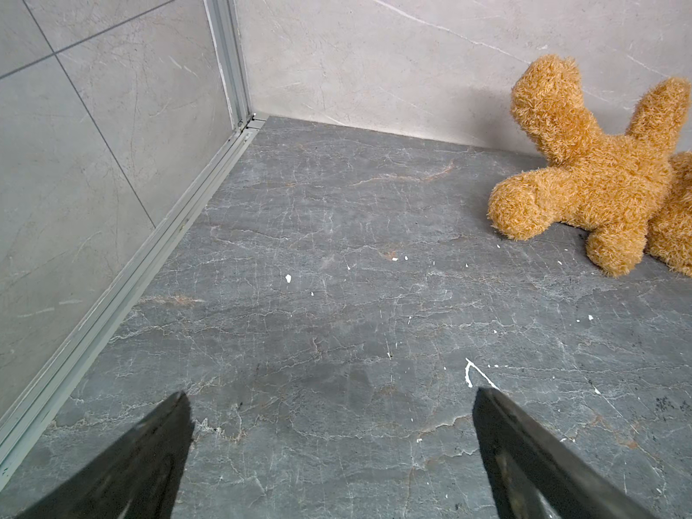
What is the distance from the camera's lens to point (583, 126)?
0.348m

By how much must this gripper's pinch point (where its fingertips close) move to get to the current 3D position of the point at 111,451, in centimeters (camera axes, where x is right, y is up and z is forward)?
(-5.2, 0.4, -2.9)

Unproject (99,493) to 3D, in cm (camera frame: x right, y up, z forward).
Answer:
(-5.2, -4.6, 6.1)

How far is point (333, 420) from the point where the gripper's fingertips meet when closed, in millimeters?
170

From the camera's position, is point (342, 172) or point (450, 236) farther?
point (342, 172)

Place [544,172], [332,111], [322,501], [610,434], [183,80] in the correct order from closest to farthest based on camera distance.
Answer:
1. [322,501]
2. [610,434]
3. [544,172]
4. [183,80]
5. [332,111]

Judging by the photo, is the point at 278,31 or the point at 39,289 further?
the point at 278,31

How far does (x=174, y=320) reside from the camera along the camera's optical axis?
0.955 ft

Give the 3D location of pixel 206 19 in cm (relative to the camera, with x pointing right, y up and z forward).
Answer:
(-22.0, 35.3, 43.3)

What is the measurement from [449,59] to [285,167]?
0.303m

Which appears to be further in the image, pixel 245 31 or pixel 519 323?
pixel 245 31

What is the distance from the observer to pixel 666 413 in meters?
0.267

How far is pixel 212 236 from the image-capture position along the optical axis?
359mm

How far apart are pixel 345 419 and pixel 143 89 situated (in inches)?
16.90

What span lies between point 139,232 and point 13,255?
0.143 meters

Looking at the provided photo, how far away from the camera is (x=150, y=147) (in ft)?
1.250

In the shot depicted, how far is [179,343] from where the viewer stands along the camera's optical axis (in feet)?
0.910

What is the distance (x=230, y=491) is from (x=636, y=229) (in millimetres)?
485

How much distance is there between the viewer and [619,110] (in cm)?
45.3

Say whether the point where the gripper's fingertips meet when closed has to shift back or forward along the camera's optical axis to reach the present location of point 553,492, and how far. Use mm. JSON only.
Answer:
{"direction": "back", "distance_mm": 32}

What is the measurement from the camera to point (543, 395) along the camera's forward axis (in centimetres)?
26.9

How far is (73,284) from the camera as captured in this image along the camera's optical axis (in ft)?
1.029

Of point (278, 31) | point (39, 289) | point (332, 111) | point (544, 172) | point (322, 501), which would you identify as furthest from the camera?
point (332, 111)

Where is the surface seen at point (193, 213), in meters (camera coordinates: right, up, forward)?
(-0.208, 0.058, 0.384)

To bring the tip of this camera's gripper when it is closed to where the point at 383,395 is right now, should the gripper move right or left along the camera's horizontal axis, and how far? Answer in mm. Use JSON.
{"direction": "right", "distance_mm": 36}

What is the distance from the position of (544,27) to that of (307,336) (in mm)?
503

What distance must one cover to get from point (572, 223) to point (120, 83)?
578mm
